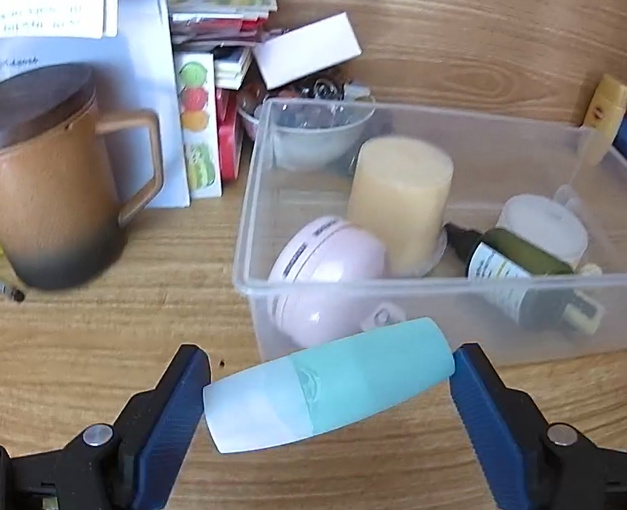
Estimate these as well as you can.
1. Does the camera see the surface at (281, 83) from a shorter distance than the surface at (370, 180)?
No.
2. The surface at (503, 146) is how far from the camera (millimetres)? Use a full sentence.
Seen from the camera, the surface at (503, 146) lies at a depth of 277 millimeters.
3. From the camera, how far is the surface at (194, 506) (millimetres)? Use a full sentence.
From the viewpoint of this photo, the surface at (194, 506) is 151 millimeters away.
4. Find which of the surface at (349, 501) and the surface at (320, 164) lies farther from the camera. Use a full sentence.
Of the pair the surface at (349, 501) and the surface at (320, 164), the one farther out is the surface at (320, 164).
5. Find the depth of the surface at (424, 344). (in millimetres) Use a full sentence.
The surface at (424, 344) is at a depth of 113 millimeters.
